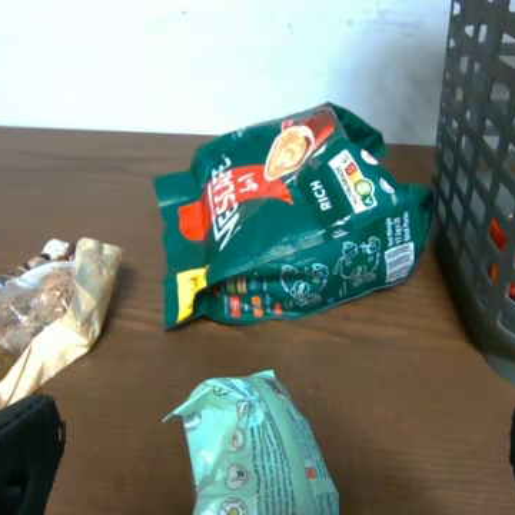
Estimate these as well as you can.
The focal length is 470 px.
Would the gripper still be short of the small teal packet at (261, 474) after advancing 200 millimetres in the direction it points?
No.
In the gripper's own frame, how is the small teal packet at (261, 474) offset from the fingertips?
Left 10 millimetres; down 101 millimetres; forward 69 millimetres.
